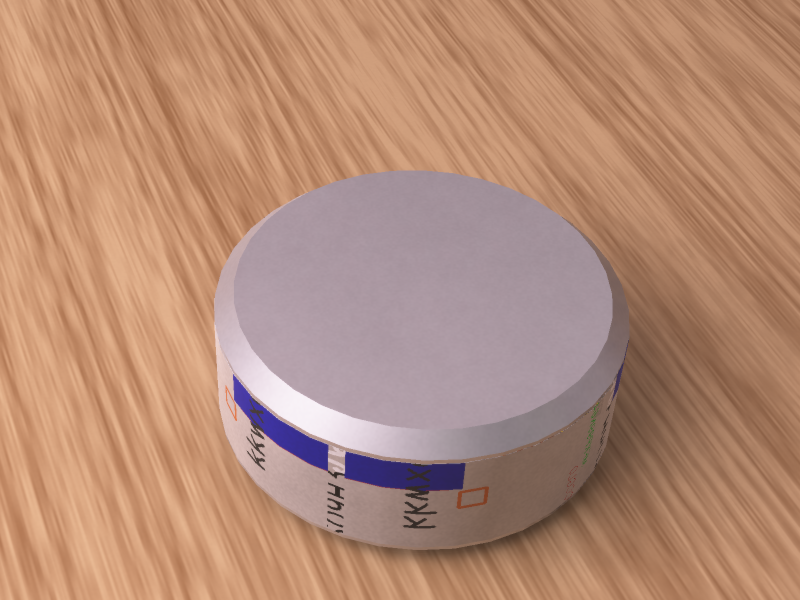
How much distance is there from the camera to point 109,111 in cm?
39.3

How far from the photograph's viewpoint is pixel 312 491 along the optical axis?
282 millimetres

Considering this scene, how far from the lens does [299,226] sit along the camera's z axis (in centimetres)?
30.8

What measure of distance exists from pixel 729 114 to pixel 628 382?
0.367ft

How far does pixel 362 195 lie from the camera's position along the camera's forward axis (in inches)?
12.46

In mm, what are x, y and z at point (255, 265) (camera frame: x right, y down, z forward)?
(-30, -7, 298)

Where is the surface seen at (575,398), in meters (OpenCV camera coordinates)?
(0.033, 0.019, 0.277)

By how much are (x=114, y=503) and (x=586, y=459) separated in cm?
9.6

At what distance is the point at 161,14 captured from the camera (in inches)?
16.89

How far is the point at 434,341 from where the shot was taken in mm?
285

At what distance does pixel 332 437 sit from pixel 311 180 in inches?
4.72

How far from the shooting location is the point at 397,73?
412 mm

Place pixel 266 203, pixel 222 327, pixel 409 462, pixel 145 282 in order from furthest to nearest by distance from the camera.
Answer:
pixel 266 203, pixel 145 282, pixel 222 327, pixel 409 462

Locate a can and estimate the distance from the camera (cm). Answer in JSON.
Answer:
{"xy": [418, 358], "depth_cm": 28.1}

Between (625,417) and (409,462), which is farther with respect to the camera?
(625,417)

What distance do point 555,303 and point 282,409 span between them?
0.061 metres

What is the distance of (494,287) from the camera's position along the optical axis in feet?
0.974

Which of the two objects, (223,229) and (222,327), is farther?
(223,229)
